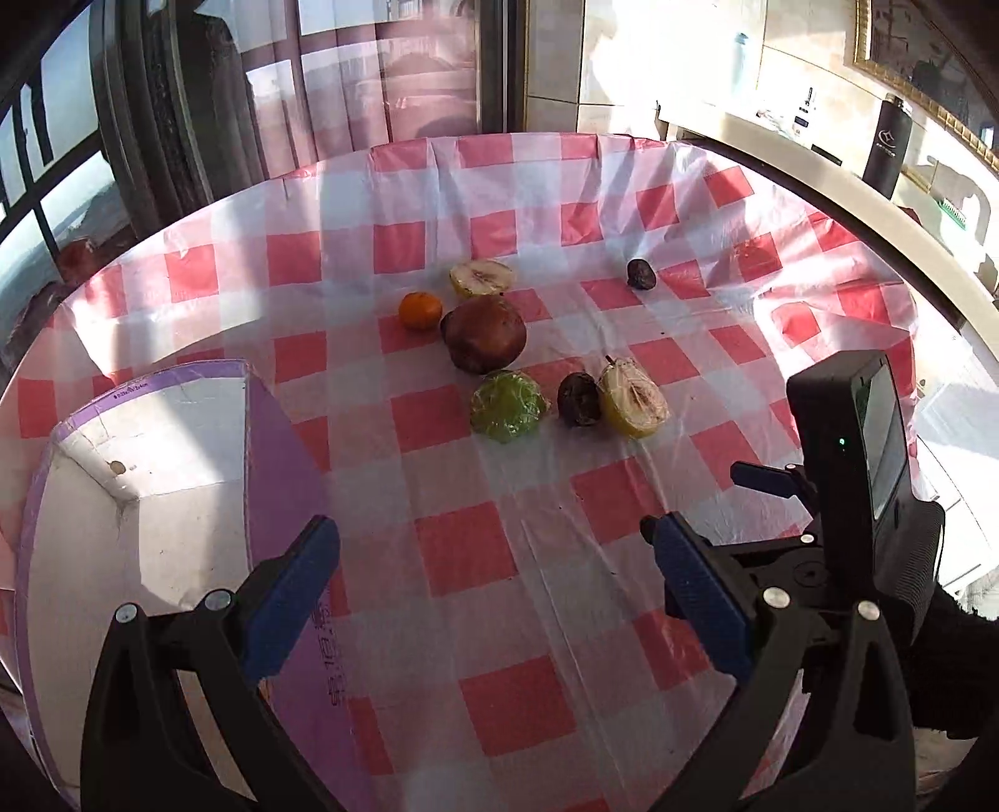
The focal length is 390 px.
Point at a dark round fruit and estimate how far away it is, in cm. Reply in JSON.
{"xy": [577, 393], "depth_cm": 28.6}
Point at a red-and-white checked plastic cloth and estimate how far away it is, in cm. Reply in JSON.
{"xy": [518, 669], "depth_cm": 19.3}
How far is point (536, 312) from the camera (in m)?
0.388
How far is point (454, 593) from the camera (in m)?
0.223
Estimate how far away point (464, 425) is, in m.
0.302
